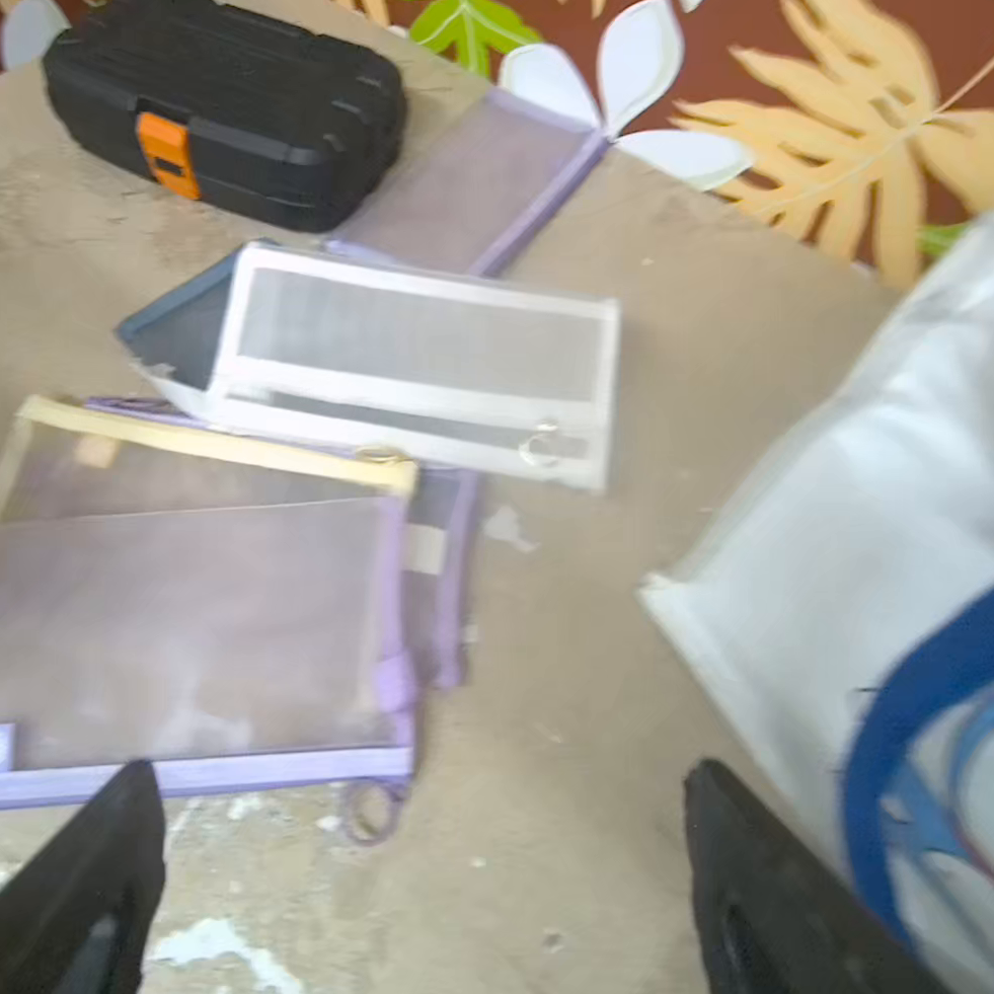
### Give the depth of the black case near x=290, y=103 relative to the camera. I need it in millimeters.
454 millimeters

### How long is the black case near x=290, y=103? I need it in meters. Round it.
0.25 meters

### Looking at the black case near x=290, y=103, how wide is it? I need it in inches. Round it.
6 inches

